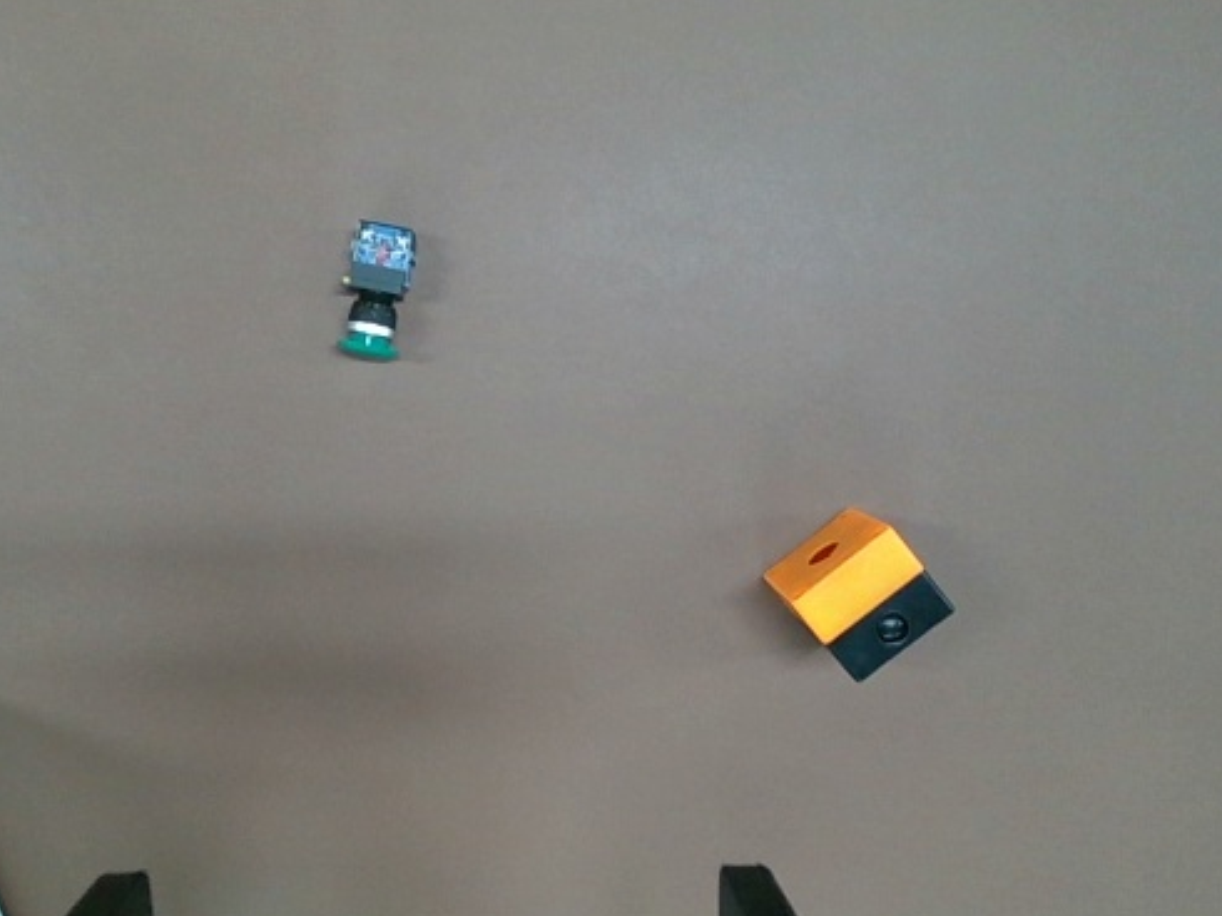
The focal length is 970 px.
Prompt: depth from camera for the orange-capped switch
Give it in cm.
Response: approx. 55.8 cm

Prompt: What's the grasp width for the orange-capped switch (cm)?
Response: approx. 7.1 cm

